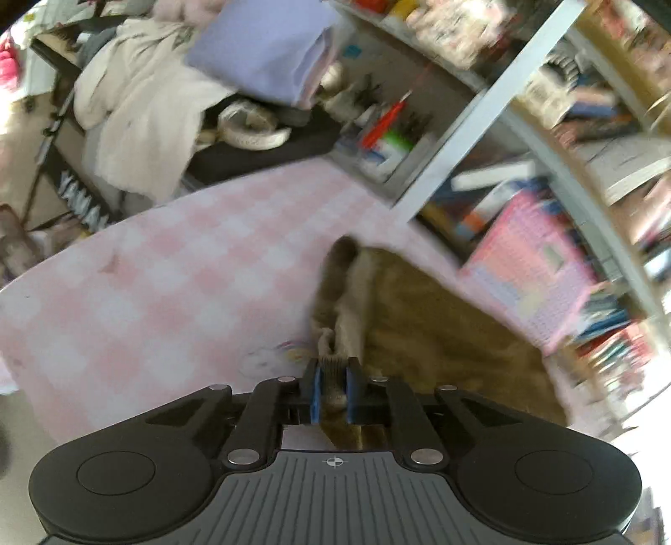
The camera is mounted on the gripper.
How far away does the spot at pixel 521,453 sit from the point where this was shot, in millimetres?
54 mm
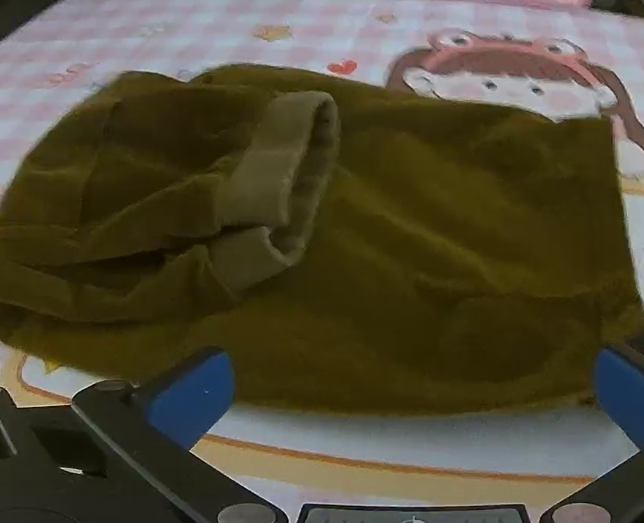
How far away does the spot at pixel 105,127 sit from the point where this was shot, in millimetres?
300 mm
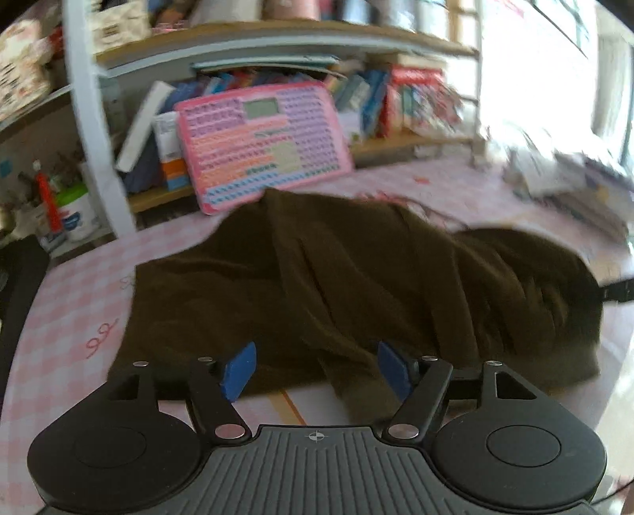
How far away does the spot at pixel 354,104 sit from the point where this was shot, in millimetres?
602 mm
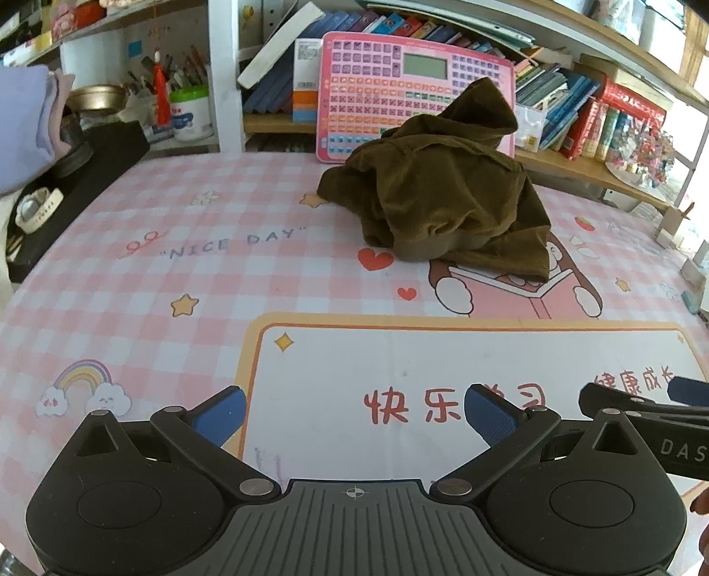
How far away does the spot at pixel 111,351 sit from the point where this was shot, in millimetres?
216 mm
